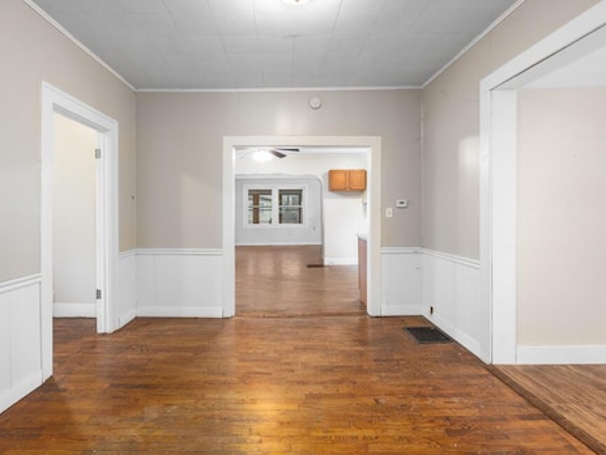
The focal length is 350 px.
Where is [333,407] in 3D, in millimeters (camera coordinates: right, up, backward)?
(178, -1113, -2224)

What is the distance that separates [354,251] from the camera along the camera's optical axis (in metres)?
8.70

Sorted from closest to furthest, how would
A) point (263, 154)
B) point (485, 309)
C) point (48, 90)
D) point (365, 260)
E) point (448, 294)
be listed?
point (48, 90)
point (485, 309)
point (448, 294)
point (365, 260)
point (263, 154)

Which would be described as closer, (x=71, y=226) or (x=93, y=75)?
(x=93, y=75)

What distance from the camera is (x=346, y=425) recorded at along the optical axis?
2037 mm

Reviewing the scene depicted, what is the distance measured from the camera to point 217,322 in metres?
3.87

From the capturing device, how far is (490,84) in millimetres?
2801

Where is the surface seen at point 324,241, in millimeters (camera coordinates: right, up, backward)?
(482, -319, -8541)

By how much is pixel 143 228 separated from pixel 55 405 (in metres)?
2.19

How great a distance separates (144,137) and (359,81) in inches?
101

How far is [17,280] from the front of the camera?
2.08 meters

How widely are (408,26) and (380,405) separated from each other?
9.01 ft

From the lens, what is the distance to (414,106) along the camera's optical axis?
13.6 ft

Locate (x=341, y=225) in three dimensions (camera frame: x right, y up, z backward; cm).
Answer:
(91, 7, -868)

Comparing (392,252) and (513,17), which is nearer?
(513,17)

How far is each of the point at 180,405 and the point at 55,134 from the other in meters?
3.37

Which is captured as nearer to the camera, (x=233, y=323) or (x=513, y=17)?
(x=513, y=17)

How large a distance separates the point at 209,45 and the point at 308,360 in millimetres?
2806

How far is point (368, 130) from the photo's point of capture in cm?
410

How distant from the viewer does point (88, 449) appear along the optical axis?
68.4 inches

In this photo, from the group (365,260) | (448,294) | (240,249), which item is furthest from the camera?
(240,249)

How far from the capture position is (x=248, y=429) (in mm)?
1965

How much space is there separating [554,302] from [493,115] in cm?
155
